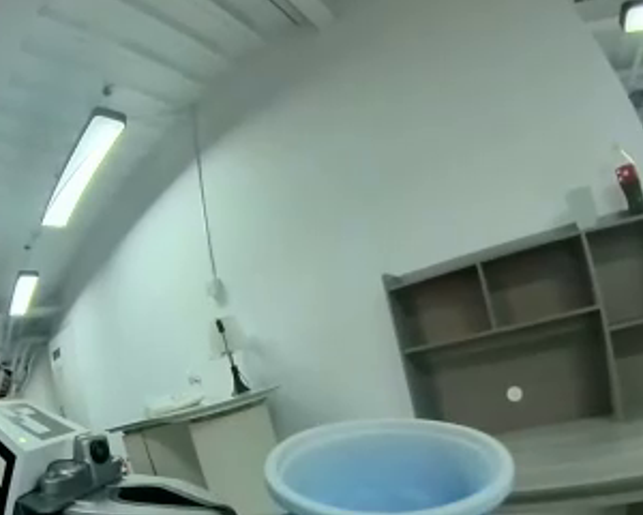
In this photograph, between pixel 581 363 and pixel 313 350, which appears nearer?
pixel 581 363

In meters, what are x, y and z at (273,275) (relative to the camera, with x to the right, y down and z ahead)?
(-0.226, 0.081, 1.552)

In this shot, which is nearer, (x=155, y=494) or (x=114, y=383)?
(x=155, y=494)

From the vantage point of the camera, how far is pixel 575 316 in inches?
30.80

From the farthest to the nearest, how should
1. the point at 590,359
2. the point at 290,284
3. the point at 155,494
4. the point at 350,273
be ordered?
1. the point at 290,284
2. the point at 350,273
3. the point at 590,359
4. the point at 155,494

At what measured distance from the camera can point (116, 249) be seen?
8.908 feet

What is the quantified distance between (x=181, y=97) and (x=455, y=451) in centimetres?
253.0

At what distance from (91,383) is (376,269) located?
345.0cm

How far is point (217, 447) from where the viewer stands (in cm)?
101.4

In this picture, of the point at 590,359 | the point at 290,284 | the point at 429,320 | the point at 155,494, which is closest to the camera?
the point at 155,494

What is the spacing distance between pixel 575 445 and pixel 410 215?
0.931 metres

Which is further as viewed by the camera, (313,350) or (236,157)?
(236,157)

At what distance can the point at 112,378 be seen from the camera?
264.7cm

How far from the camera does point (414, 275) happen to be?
1.046m

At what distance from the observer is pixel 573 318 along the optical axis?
0.785 m

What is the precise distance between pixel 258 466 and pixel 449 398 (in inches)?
29.77

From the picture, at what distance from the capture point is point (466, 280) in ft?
3.328

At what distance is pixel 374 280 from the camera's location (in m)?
1.237

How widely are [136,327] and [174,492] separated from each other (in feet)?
8.408

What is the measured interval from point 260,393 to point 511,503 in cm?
90.1

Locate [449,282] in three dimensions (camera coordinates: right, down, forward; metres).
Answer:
(0.429, 0.071, 1.049)

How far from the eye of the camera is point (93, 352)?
2993 millimetres

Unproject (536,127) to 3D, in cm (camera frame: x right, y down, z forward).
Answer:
(69.3, -48.6, 96.8)
